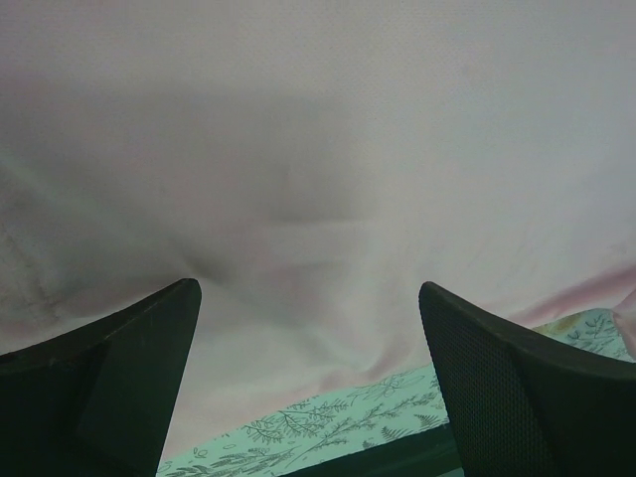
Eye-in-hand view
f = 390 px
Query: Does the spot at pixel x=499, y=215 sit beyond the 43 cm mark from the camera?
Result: No.
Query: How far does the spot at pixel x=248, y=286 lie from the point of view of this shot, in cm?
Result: 17 cm.
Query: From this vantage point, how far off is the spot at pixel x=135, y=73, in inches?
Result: 4 in.
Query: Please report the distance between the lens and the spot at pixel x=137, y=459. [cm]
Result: 10 cm.
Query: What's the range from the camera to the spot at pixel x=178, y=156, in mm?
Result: 129 mm.
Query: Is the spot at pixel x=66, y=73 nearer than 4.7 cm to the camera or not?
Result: No.
